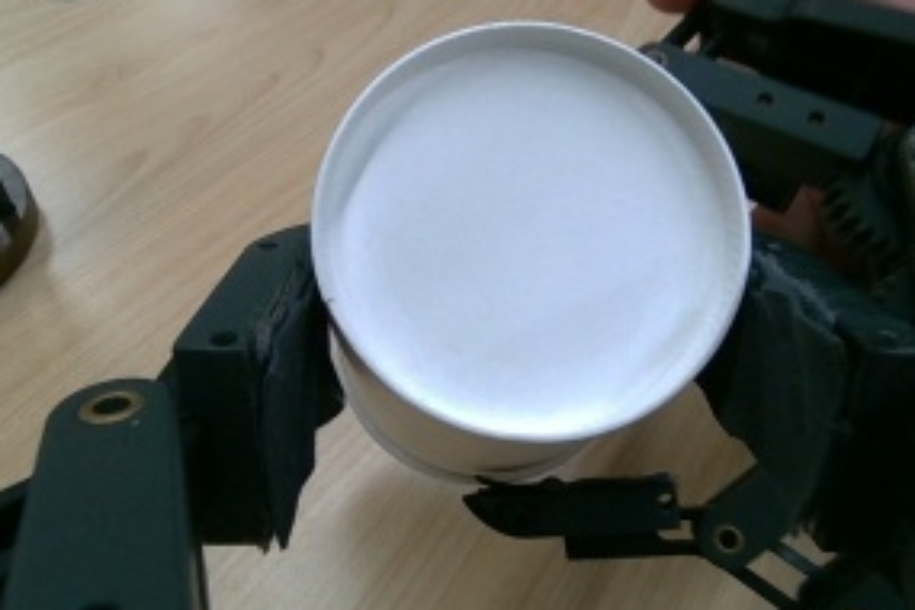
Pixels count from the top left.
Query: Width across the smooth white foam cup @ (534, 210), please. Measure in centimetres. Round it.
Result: 5
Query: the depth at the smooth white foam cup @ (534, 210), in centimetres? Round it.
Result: 9
